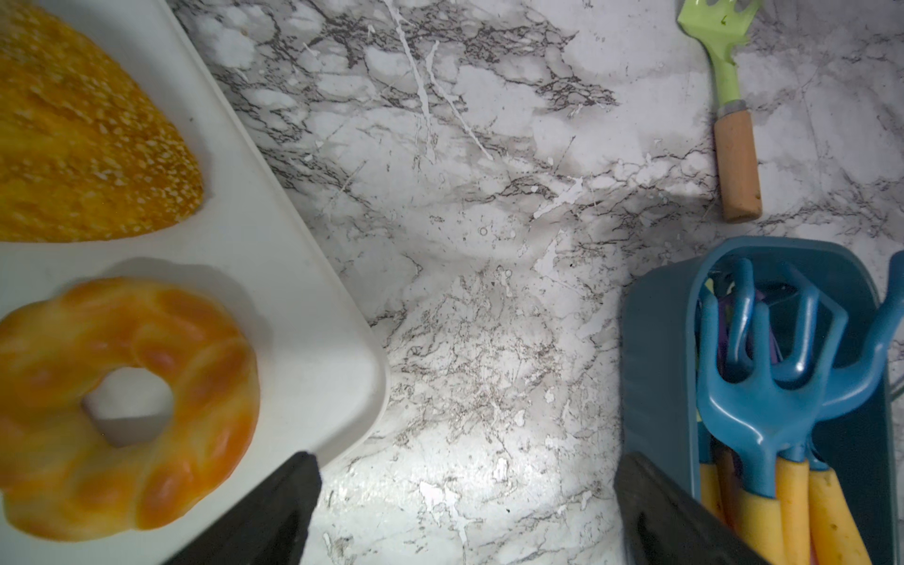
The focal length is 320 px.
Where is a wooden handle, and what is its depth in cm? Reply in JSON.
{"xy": [736, 151], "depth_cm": 23.7}
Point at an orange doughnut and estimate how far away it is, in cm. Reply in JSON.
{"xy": [111, 489], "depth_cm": 12.9}
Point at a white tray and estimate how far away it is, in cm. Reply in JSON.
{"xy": [243, 252], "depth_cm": 16.6}
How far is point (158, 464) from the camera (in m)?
0.13
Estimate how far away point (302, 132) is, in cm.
17.9
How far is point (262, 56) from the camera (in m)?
0.17
